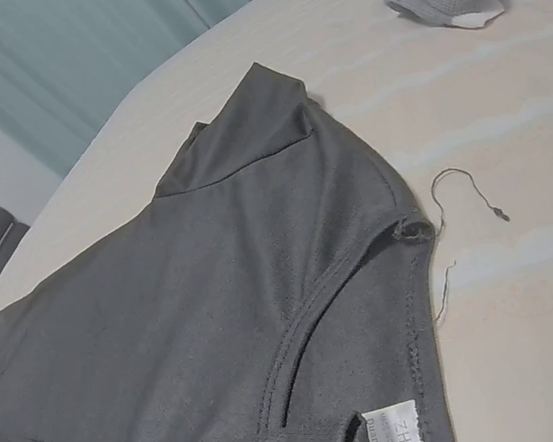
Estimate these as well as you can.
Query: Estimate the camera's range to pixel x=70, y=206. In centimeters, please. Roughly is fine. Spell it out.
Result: Sixty-three centimetres.
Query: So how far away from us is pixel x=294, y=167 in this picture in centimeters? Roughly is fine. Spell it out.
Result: Twenty-three centimetres.
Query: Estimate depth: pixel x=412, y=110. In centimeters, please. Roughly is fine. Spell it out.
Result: Twenty-one centimetres.
